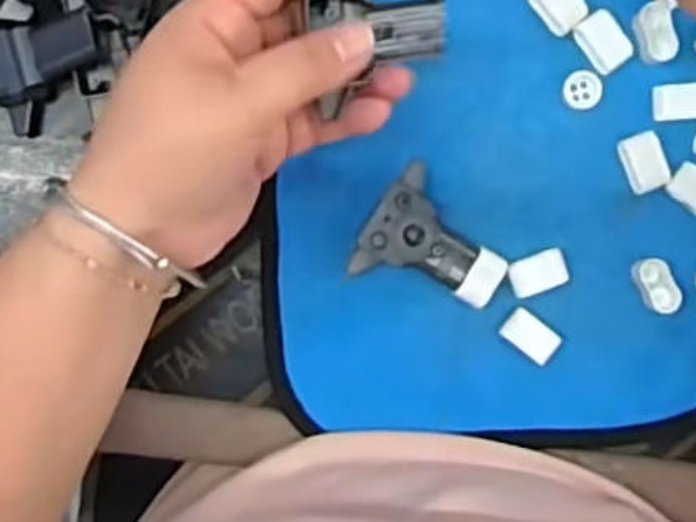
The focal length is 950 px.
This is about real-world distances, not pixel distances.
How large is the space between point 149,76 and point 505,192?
0.606ft

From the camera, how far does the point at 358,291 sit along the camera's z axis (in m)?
0.439

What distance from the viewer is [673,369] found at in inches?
17.02

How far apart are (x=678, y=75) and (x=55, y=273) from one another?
11.07 inches

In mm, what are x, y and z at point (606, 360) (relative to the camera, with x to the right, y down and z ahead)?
(119, 46, 433)

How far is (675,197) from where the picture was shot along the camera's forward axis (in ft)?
1.417

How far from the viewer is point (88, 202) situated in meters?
0.318

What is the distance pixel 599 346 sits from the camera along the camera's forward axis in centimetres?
43.3

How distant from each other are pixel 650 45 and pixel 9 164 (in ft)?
0.966

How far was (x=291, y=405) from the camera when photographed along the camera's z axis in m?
0.437

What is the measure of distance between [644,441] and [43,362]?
276mm

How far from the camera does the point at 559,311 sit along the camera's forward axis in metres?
0.435

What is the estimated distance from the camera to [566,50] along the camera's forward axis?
43.1 centimetres

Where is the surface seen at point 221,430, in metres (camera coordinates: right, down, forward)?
(-0.058, 0.077, 0.433)

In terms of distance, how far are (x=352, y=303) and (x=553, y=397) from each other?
0.335ft

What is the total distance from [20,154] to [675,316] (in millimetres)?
308

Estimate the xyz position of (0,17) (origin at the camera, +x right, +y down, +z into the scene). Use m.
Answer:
(-0.149, -0.105, 0.419)

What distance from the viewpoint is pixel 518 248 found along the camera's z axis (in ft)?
1.433
